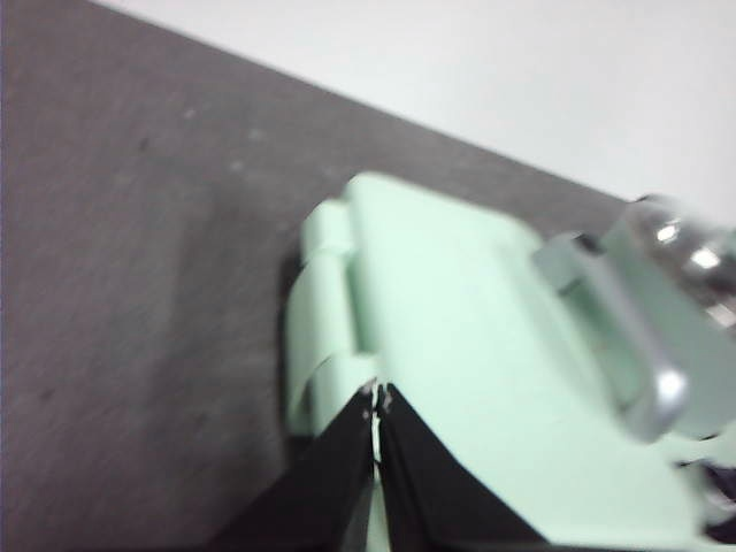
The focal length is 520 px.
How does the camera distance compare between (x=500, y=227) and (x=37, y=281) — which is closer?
(x=37, y=281)

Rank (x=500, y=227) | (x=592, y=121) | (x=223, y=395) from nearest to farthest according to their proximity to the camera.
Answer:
(x=223, y=395) < (x=500, y=227) < (x=592, y=121)

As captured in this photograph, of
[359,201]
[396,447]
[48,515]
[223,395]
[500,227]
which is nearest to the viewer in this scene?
[396,447]

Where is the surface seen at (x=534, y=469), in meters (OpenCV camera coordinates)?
(0.068, 0.083, 0.226)

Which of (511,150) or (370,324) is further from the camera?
(511,150)

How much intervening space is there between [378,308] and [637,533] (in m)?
0.152

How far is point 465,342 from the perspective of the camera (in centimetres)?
27.0

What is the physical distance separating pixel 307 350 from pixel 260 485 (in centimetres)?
7.0

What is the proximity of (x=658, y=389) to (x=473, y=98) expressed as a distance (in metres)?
0.578

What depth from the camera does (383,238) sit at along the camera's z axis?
31.4 centimetres

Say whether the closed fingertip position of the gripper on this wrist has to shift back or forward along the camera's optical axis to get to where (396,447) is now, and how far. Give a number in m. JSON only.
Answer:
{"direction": "back", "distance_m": 0.032}

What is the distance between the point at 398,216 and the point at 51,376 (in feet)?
0.694

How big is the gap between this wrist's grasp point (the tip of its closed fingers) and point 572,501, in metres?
0.145

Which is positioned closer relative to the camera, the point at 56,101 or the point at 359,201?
the point at 359,201

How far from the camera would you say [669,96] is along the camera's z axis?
2.618 ft

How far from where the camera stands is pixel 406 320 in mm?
264

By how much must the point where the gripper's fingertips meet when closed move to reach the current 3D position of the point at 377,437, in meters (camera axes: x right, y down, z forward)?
(-0.001, 0.020, 0.038)

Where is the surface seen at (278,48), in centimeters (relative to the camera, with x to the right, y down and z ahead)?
(-12.3, -28.8, 66.2)

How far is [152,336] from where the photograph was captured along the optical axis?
0.297 m

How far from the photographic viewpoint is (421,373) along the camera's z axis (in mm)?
239

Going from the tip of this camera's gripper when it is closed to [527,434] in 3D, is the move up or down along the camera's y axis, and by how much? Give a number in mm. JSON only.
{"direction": "down", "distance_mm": 42}

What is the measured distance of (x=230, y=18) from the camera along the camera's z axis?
63.0 cm

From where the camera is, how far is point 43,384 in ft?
0.822

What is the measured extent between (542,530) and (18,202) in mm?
344

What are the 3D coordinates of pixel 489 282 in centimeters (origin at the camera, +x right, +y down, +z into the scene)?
(7.0, 0.4, 32.6)

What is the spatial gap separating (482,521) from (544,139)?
82.3 centimetres

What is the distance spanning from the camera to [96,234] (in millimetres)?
335
